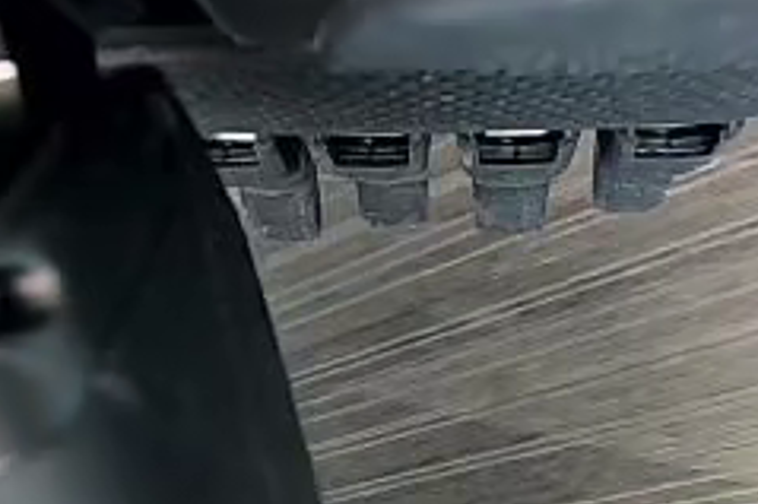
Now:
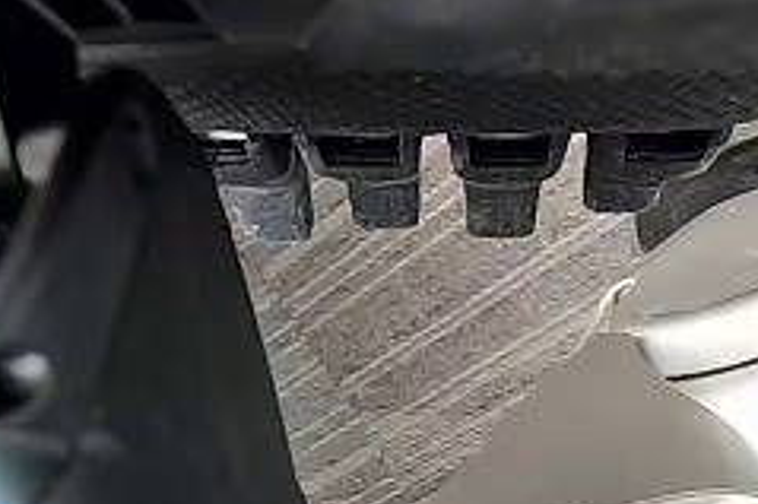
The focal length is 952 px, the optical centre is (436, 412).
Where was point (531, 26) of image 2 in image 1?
on the gripper
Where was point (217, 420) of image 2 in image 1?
on the gripper
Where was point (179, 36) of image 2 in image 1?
on the gripper
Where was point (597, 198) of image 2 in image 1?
on the gripper
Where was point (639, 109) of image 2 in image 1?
on the gripper
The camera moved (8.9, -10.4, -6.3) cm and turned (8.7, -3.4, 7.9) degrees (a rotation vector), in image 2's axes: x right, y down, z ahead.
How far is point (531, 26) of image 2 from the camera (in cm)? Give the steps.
Match in image 1: it moves with the camera, so can't triangulate
Depth by eye ≈ 5.7 cm
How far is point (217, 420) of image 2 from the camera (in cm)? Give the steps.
Match in image 1: it moves with the camera, so can't triangulate
Depth by eye ≈ 6.7 cm
